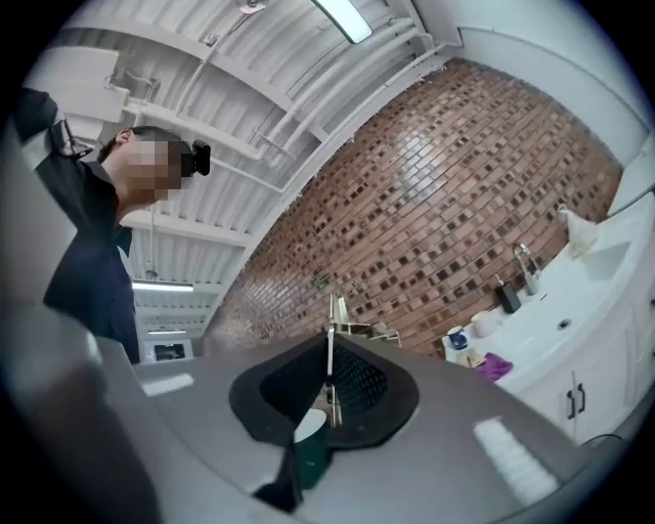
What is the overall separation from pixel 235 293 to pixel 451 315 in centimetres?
269.4

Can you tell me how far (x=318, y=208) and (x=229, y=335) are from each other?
103.87 inches

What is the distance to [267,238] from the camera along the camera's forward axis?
176.9 centimetres

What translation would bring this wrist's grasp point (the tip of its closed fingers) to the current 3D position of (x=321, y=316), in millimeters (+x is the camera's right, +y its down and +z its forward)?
(-67, 392, 1007)

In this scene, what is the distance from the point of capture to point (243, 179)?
149.9cm

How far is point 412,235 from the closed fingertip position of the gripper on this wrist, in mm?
847

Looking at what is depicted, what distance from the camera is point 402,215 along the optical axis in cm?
84.6

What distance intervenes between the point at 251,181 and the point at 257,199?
263 mm

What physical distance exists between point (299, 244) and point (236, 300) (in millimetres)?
1653

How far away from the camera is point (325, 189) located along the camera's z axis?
1.26 metres

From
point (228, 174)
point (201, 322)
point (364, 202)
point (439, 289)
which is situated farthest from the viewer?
point (201, 322)

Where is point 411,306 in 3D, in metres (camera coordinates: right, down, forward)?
(0.428, 0.263, 0.755)

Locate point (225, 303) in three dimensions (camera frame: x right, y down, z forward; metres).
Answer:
(-2.009, 0.874, 2.537)

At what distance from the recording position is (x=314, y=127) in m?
1.20

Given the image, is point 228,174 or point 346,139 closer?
point 346,139

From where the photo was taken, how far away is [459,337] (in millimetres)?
513

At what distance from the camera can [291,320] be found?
4.331 ft

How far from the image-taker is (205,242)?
1.84 m

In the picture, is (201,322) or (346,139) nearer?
(346,139)

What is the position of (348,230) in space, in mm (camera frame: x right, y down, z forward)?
(116, -186, 1068)

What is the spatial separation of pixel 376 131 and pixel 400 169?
1.545 ft

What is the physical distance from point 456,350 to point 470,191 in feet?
2.56

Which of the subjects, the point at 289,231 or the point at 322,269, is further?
the point at 289,231

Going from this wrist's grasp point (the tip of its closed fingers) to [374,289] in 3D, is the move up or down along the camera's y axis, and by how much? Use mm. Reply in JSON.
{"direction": "down", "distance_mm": 138}

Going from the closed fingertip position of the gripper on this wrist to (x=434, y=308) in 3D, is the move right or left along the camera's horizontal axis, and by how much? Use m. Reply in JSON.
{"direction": "right", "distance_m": 0.528}

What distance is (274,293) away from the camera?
1.52 m

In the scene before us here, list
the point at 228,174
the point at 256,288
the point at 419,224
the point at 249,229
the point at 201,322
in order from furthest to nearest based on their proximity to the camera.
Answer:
1. the point at 201,322
2. the point at 249,229
3. the point at 256,288
4. the point at 228,174
5. the point at 419,224
